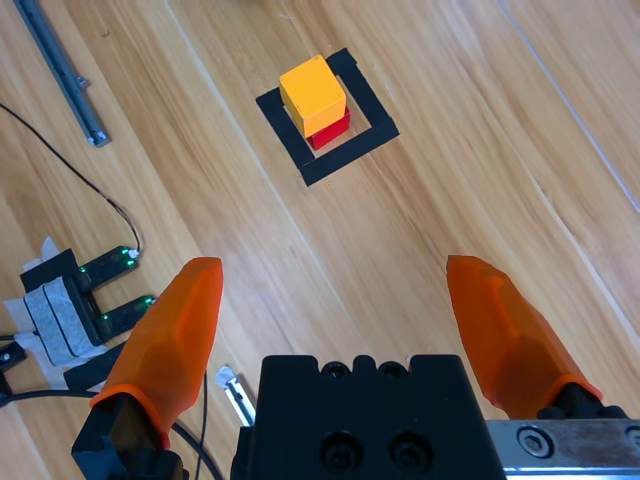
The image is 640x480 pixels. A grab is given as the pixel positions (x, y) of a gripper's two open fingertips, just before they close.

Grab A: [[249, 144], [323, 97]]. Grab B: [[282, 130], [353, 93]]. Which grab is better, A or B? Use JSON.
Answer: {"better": "B", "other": "finger_hits_object"}

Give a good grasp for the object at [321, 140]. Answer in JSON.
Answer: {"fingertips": [[282, 123], [344, 85]]}

